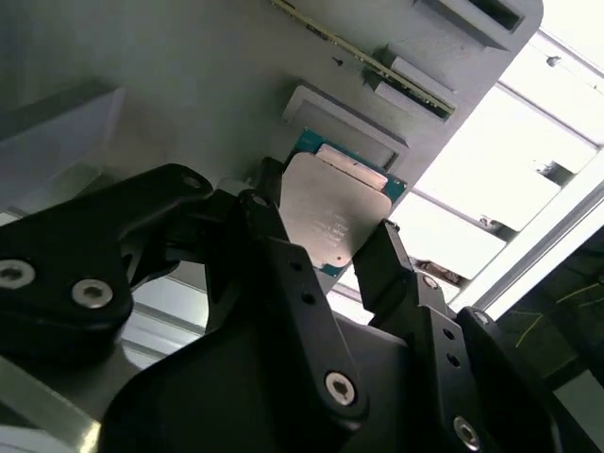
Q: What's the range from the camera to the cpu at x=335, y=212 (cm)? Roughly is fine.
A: 15 centimetres
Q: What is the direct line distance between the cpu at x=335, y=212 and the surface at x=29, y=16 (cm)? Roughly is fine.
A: 15 centimetres
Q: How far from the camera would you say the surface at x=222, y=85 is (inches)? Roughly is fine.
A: 7 inches
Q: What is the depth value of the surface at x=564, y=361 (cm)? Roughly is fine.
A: 144 centimetres
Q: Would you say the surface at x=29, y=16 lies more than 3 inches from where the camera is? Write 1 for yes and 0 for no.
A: 1
